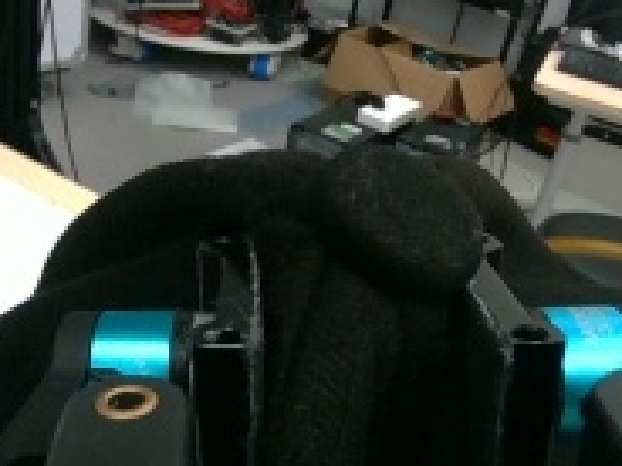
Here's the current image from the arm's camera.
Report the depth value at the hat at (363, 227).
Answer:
around 0.10 m
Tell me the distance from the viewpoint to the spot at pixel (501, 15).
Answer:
around 3.07 m
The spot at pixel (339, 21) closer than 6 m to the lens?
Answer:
yes
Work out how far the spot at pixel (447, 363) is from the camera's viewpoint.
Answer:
around 0.10 m
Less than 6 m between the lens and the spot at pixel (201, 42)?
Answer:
yes
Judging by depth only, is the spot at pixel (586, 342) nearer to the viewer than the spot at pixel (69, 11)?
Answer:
yes
